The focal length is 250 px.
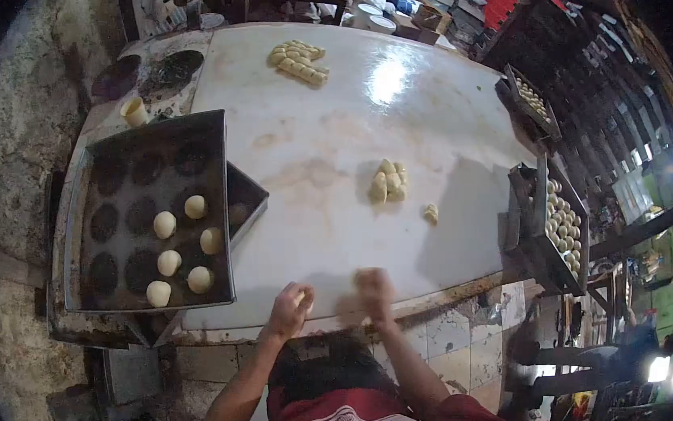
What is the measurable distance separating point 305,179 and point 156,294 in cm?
42.5

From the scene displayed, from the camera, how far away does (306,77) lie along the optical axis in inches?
28.53

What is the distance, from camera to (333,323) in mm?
492

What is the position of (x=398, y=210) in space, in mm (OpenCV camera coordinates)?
(160, -1, 631)

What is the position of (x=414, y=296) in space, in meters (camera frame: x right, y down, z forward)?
(0.194, 0.210, 0.562)

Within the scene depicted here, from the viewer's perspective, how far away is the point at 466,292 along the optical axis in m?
0.601

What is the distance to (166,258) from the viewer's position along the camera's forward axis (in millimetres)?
364

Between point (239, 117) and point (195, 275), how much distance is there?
463 mm

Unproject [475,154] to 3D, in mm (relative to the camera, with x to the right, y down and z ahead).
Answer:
(516, -217, 802)

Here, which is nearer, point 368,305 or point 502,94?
point 368,305

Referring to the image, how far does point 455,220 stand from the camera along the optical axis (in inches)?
26.27

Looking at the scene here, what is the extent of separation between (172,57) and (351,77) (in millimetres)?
688

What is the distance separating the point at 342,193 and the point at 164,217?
415 mm

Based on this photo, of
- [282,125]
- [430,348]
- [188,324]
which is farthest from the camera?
[430,348]

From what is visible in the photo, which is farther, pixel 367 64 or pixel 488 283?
pixel 367 64

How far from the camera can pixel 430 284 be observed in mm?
577

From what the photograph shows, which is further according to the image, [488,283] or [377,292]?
[488,283]

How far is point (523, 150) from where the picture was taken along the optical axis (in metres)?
0.926

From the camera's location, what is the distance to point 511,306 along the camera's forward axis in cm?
165.2

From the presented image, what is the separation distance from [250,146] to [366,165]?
1.032ft

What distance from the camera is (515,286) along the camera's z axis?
5.850 feet

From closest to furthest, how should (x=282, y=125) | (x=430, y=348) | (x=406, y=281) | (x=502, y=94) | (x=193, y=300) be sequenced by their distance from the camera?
1. (x=193, y=300)
2. (x=406, y=281)
3. (x=282, y=125)
4. (x=502, y=94)
5. (x=430, y=348)

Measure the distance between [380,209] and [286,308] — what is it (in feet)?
1.127
